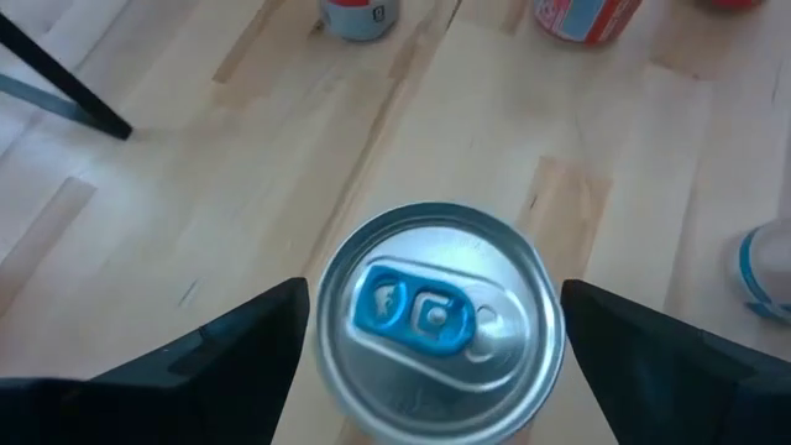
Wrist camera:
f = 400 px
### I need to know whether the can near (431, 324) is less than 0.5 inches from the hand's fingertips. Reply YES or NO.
NO

